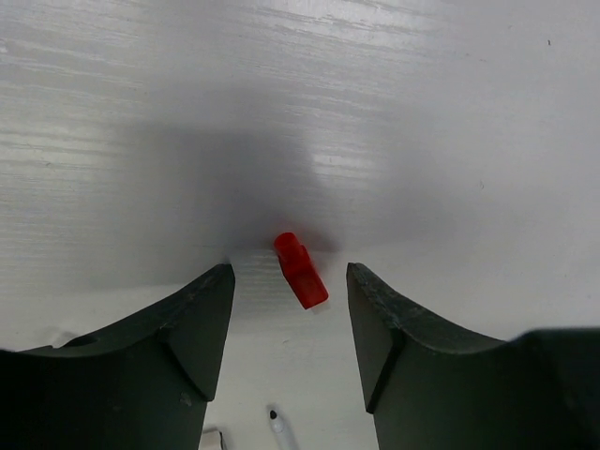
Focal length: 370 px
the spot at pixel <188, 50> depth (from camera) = 10.2 cm
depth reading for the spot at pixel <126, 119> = 10.8 cm
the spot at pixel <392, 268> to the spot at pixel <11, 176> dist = 14.6 cm
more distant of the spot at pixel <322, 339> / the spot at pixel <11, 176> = the spot at pixel <322, 339>
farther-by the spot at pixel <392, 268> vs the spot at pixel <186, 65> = 6.5 cm
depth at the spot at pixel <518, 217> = 17.0 cm
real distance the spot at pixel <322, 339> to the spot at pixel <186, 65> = 13.7 cm
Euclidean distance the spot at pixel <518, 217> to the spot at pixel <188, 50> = 15.6 cm
